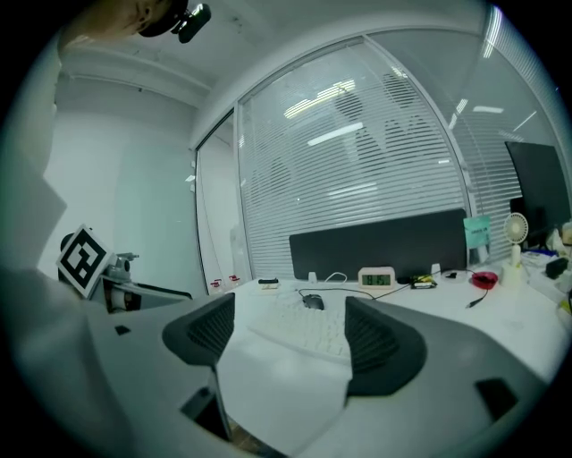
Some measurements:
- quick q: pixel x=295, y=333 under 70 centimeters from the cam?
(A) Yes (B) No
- A
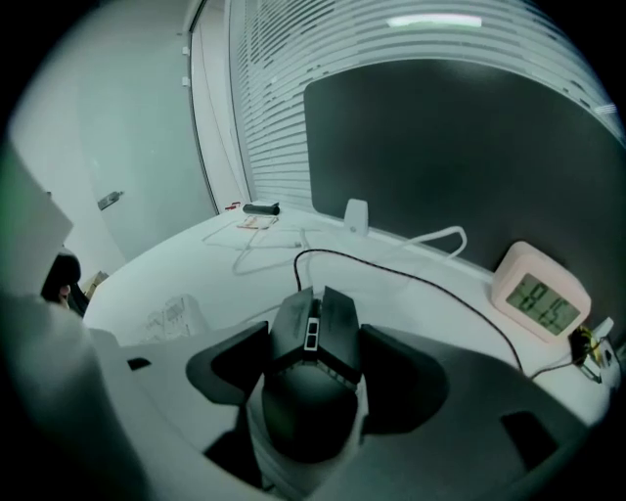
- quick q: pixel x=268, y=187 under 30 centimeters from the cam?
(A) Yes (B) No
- B
